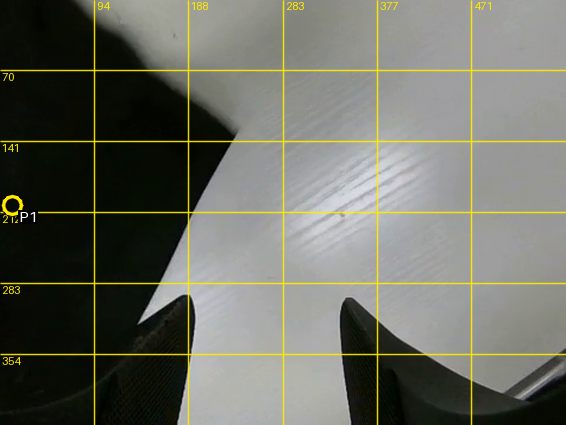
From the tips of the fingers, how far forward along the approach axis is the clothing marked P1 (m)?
0.068m.
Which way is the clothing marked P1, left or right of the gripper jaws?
Left.
